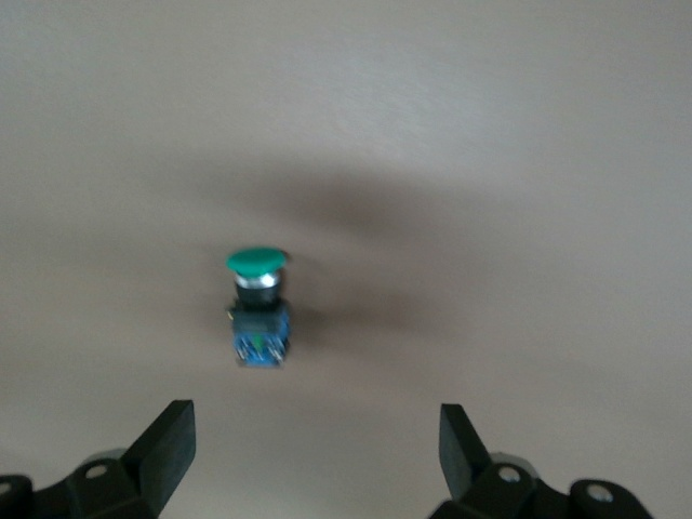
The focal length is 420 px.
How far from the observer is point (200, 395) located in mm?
334

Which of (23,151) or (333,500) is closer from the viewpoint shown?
(23,151)

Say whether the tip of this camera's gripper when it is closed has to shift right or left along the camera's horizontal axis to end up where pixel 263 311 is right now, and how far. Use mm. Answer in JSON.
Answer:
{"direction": "left", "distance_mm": 47}

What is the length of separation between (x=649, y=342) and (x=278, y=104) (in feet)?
1.028

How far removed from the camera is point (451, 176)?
280 mm

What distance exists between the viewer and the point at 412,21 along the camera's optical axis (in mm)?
257

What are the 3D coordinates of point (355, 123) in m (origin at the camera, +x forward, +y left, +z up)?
(0.274, -0.004, 0.090)

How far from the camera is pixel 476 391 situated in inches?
12.62

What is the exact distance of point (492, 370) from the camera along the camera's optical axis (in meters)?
0.315

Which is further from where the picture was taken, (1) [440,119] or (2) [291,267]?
(2) [291,267]

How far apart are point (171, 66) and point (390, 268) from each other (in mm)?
199

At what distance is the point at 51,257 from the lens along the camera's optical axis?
309 mm

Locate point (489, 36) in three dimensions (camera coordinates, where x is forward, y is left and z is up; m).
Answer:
(0.257, -0.087, 0.139)

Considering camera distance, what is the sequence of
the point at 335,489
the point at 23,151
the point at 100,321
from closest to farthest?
the point at 23,151 → the point at 100,321 → the point at 335,489

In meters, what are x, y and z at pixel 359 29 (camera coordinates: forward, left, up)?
(0.260, -0.007, 0.145)

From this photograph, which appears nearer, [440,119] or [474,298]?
[440,119]

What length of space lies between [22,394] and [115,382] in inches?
3.23

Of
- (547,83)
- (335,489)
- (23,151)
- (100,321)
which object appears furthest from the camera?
(335,489)

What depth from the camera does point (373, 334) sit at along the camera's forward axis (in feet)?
1.025

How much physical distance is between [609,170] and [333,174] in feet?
0.599

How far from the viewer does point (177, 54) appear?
269 millimetres

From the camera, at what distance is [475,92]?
0.872 ft

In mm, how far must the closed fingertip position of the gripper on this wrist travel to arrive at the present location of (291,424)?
190

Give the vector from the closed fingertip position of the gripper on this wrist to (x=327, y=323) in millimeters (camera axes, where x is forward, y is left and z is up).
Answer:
(148, 5, 13)

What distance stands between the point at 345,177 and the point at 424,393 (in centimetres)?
17.4

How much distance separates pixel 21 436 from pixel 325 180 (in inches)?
13.37

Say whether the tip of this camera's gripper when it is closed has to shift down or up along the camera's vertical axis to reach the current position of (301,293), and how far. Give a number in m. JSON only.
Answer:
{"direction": "up", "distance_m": 0.036}
